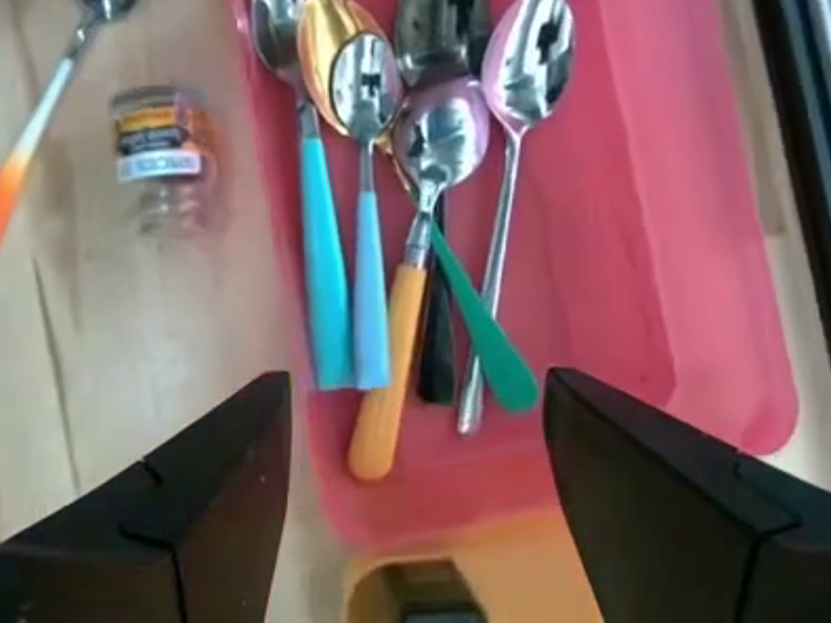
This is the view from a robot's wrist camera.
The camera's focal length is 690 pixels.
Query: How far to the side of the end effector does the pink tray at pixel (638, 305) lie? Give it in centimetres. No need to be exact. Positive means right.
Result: 12
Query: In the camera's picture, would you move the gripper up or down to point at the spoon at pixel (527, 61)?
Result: up
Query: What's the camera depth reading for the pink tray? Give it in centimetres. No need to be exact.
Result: 33
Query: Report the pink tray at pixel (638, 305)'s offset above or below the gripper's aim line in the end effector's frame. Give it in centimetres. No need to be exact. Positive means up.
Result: -6
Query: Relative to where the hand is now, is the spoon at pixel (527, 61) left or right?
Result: right
